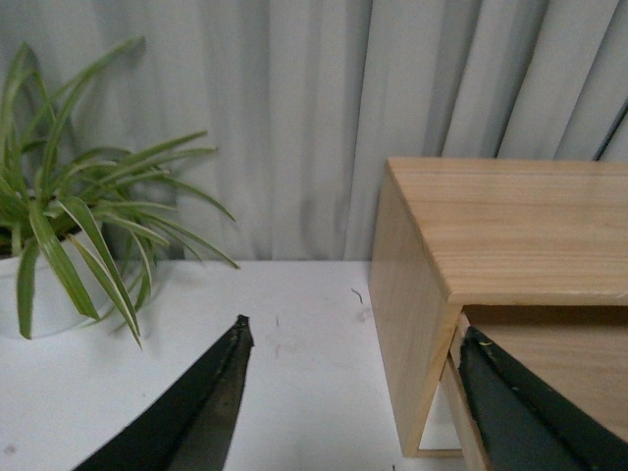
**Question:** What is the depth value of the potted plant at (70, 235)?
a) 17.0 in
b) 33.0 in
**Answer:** a) 17.0 in

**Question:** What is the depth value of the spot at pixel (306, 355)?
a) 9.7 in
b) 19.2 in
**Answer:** b) 19.2 in

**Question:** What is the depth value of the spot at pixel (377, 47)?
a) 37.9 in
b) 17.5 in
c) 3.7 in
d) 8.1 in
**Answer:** b) 17.5 in

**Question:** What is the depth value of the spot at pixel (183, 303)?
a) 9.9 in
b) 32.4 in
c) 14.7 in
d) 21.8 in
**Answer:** d) 21.8 in

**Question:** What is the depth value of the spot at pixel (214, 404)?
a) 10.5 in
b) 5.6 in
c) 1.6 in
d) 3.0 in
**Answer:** d) 3.0 in

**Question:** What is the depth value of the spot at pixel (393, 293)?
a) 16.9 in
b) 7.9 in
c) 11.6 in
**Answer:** a) 16.9 in

